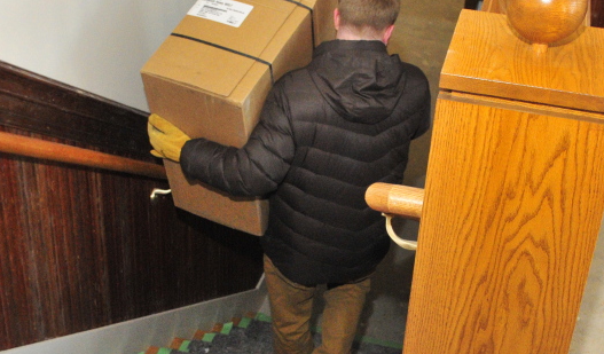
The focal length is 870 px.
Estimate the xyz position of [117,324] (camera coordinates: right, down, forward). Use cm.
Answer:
(-59, 48, 284)

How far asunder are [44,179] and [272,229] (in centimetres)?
69

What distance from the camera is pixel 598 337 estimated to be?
1.86 m

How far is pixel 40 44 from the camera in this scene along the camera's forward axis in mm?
2198

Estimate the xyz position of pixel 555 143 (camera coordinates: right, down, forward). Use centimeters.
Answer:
(27, -4, 91)

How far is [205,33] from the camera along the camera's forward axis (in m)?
2.39

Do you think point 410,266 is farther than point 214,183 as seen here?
Yes

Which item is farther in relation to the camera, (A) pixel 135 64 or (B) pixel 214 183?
(A) pixel 135 64

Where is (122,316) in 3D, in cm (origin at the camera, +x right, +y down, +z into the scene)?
(-59, 46, 288)

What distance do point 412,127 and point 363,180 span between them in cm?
20

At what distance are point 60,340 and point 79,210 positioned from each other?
0.36 meters

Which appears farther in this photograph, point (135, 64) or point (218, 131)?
point (135, 64)

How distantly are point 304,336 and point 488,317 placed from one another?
1.84 meters

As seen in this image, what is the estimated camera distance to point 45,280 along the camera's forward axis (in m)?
2.32

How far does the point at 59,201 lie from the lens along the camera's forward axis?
2.35 metres

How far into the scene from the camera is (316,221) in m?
2.46

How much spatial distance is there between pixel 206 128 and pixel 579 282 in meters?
1.55

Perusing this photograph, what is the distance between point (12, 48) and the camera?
2069mm

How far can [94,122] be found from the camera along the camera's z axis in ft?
8.08

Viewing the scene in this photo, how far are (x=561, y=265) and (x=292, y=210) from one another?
154 centimetres

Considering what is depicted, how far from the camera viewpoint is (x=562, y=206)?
37.1 inches

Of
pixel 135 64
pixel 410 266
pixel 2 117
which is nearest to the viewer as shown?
pixel 2 117

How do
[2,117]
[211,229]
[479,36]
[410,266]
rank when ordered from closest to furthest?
[479,36] → [2,117] → [211,229] → [410,266]
